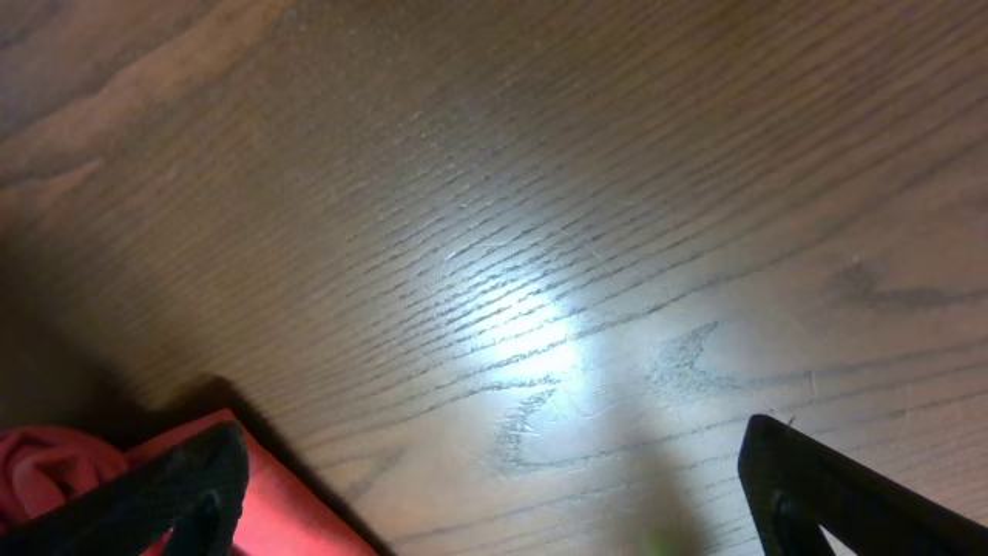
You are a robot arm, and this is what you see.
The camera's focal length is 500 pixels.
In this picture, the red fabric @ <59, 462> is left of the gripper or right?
left
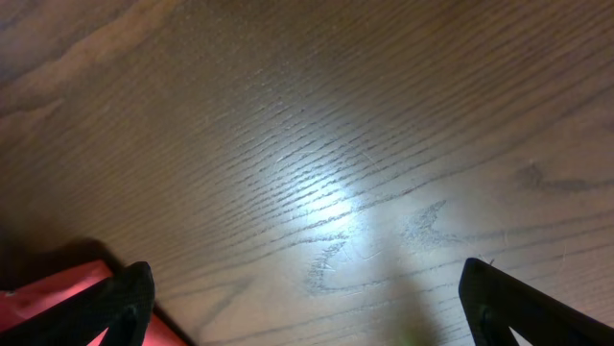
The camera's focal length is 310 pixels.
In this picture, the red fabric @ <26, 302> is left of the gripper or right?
left
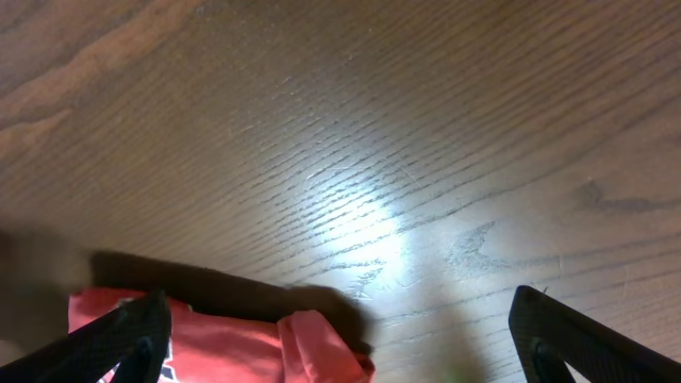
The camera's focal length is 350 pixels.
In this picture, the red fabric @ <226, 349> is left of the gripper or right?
left
